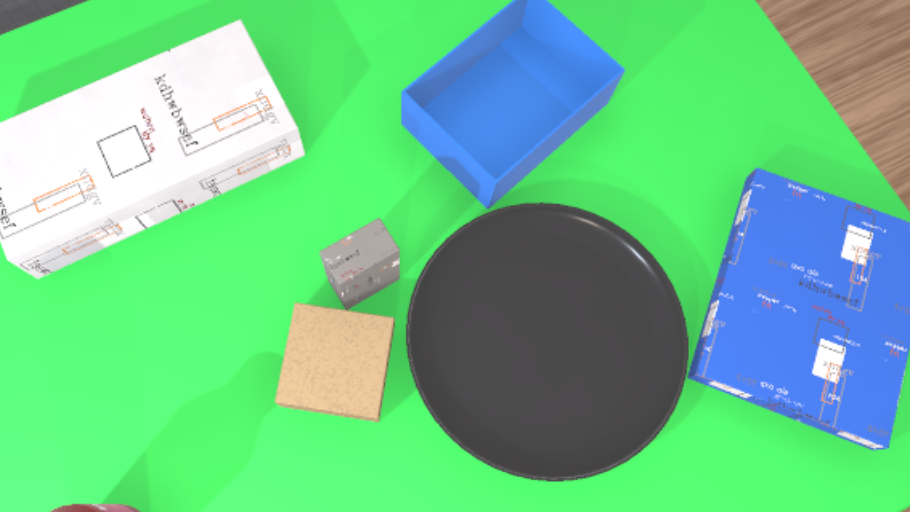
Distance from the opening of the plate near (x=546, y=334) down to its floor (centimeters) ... 1.6
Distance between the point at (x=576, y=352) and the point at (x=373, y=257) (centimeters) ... 18.1
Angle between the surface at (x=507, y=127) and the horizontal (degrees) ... 0
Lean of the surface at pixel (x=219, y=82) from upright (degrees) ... 90
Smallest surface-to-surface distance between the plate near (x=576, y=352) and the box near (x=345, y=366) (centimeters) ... 0.9
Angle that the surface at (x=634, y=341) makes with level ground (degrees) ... 0
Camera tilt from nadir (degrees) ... 18
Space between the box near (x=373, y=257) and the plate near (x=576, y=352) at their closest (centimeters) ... 1.5
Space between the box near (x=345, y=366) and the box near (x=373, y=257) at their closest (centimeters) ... 0.6
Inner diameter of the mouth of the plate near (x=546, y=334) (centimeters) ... 21.0
